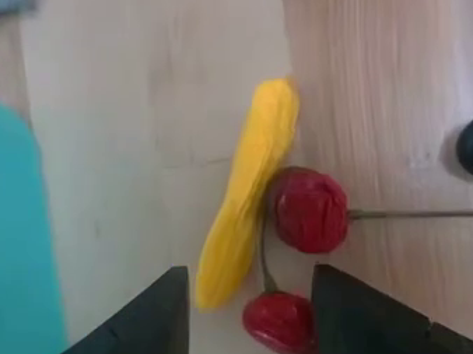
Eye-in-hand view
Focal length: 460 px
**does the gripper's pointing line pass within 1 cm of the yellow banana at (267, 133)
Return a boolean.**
false

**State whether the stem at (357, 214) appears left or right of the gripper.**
right

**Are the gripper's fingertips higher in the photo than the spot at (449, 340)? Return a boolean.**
true

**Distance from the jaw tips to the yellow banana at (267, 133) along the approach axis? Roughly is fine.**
2 cm

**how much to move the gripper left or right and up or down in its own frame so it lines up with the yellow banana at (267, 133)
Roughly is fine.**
1 cm to the right; 3 cm up

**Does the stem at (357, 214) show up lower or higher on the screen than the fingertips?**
higher

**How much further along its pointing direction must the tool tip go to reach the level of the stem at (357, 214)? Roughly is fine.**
2 cm

